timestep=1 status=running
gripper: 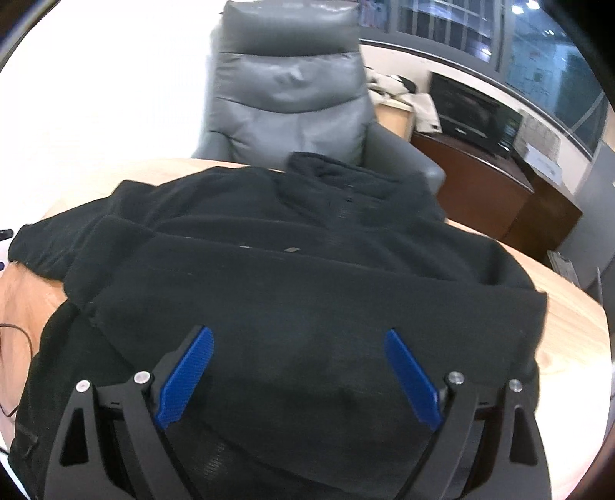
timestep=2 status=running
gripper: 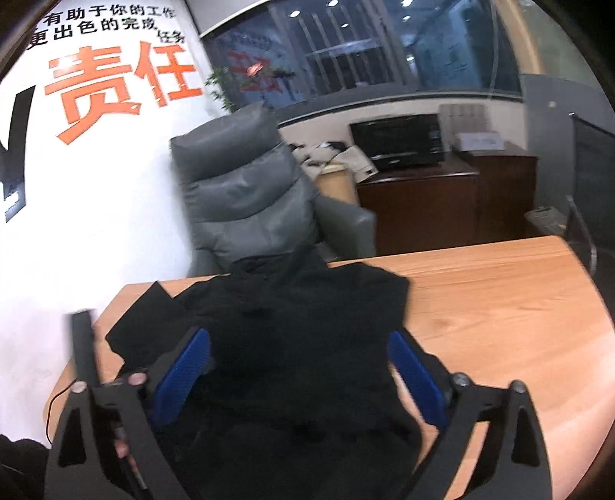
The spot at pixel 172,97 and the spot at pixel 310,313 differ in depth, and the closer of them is the spot at pixel 310,313.
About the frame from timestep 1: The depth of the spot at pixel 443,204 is 108.3 cm.
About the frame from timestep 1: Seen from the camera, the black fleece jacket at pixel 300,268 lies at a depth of 18.3 cm.
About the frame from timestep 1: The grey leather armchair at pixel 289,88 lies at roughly 70.7 cm from the camera.
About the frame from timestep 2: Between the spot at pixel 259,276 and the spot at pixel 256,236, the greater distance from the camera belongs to the spot at pixel 256,236.
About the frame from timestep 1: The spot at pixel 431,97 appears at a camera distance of 87.0 cm.
